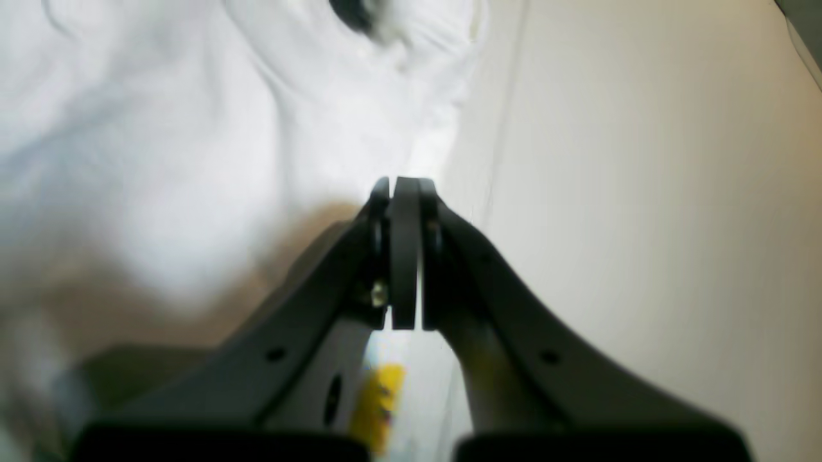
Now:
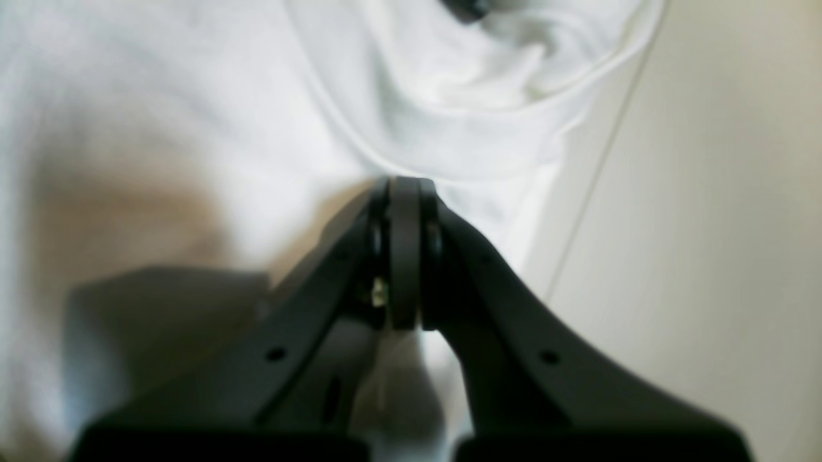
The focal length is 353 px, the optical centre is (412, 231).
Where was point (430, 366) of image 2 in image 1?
hidden
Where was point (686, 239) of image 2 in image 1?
[577, 187]
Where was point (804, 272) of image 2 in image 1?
[675, 210]
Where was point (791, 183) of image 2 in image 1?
[653, 144]
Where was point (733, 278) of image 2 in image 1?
[618, 216]
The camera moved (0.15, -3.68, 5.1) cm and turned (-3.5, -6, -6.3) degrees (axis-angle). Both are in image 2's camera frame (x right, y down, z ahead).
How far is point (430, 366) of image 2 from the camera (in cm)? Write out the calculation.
In image 1: hidden, so can't triangulate
Depth ~ 14.2 cm
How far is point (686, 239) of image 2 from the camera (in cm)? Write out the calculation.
In image 1: (577, 187)
Lens distortion: small
With the camera's turn undone = (577, 187) rotated by (3.5, 6, 6.3) degrees = (632, 184)
Disparity in y = 184 - 239 = -55 px
Pixels from centre = 184 - 231 = -47 px
Depth = (focal length * move down - pixels from centre * move ahead) / disparity = (353 * (-3.68) - (-47) * 5.1) / (-55) = (-1299.04 - (-239.7)) / (-55) = -1059.34 / (-55) = 19.3 cm
